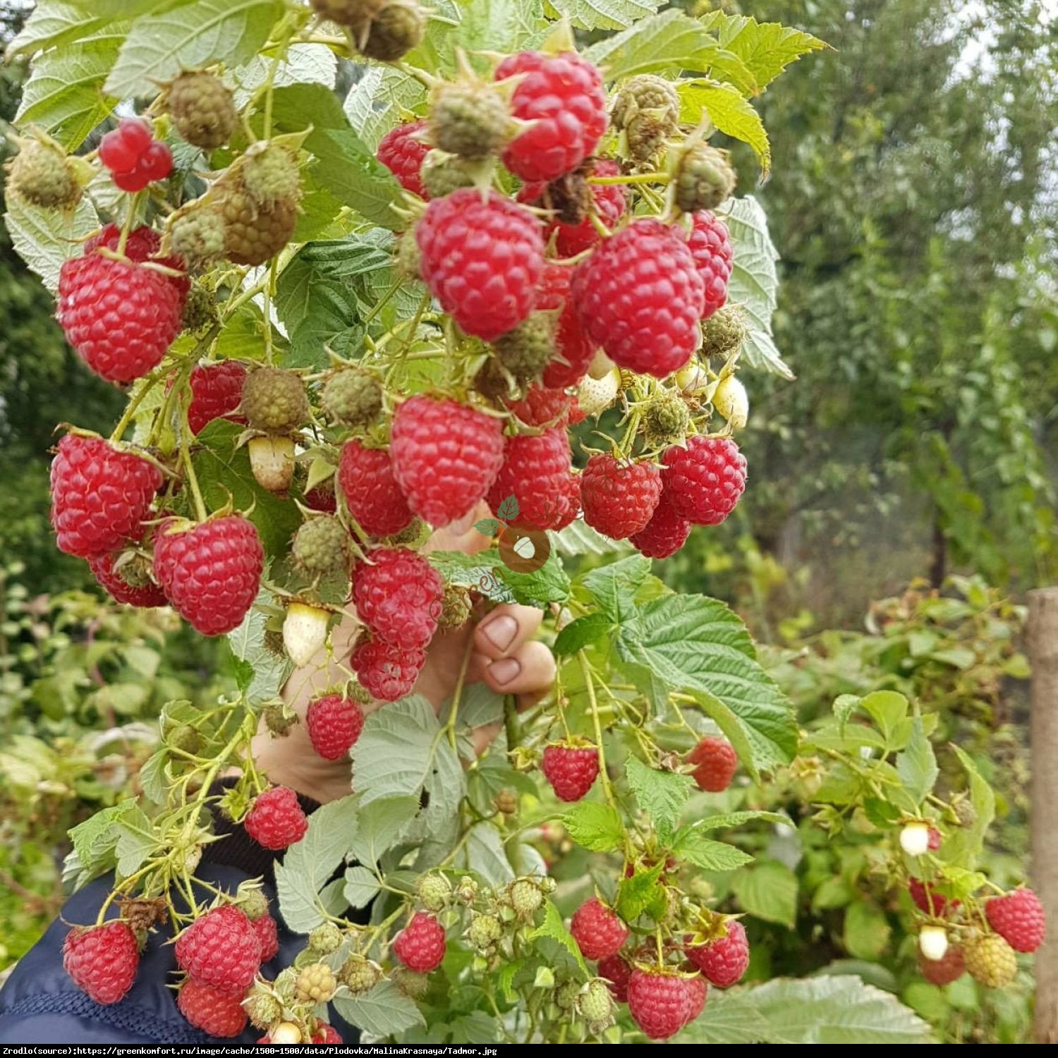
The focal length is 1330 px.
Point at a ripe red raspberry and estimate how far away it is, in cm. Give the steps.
Pixel: (642, 298)
Opposite edges: (628, 228), (659, 378)
Span in the image = √((659 − 628)² + (378 − 228)²) = 153 px
Physical span ≈ 2.7 cm
Distance from the camera = focal length × physical span ÷ span in the image = 1330 × 2.7 ÷ 153 = 23.5 cm
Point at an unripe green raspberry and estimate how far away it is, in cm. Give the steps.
Pixel: (469, 120)
Opposite edges: (432, 101), (506, 137)
Span in the image = √((506 − 432)² + (137 − 101)²) = 82 px
Physical span ≈ 1.4 cm
Distance from the camera = focal length × physical span ÷ span in the image = 1330 × 1.4 ÷ 82 = 22.7 cm
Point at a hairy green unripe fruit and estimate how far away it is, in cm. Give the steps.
Pixel: (202, 109)
Opposite edges: (182, 73), (222, 146)
Span in the image = √((222 − 182)² + (146 − 73)²) = 83 px
Physical span ≈ 1.5 cm
Distance from the camera = focal length × physical span ÷ span in the image = 1330 × 1.5 ÷ 83 = 24.0 cm
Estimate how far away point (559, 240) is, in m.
0.26
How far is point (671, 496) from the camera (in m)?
0.32
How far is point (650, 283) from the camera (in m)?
0.23
